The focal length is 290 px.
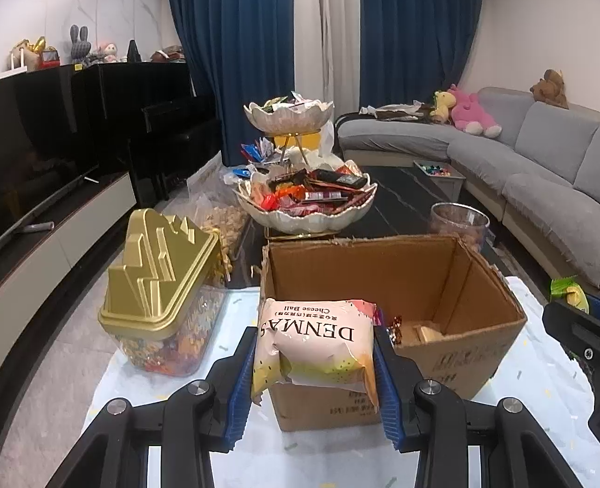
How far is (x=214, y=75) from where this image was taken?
220.7 centimetres

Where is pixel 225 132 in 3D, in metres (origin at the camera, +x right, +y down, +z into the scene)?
(-0.691, -1.023, 2.438)

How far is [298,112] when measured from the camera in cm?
51.0

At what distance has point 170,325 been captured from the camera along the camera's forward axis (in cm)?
28.5

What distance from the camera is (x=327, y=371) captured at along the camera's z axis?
9.1cm

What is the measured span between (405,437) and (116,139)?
186.5 cm

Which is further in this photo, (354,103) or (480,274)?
(354,103)

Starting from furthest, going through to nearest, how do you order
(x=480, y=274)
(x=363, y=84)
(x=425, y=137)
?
(x=363, y=84)
(x=425, y=137)
(x=480, y=274)

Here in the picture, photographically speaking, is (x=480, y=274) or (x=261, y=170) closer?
(x=480, y=274)

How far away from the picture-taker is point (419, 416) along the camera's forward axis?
0.210ft

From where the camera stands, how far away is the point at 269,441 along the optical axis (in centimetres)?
25.5

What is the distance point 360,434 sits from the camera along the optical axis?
255 mm

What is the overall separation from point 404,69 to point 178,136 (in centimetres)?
200.8

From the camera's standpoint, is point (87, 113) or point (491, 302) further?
point (87, 113)

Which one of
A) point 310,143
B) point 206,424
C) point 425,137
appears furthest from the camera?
point 425,137

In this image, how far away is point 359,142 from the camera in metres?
1.80

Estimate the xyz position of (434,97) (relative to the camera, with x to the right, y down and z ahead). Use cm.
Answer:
(119.4, -134.3, 214.5)

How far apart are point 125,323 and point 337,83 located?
2589 mm

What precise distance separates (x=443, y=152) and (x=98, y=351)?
218.9 cm

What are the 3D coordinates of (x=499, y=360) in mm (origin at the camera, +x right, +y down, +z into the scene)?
(194, 111, 212)

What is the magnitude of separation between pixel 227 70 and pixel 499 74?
253.4 cm

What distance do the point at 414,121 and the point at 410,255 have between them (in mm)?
2022

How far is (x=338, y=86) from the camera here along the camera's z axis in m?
2.31
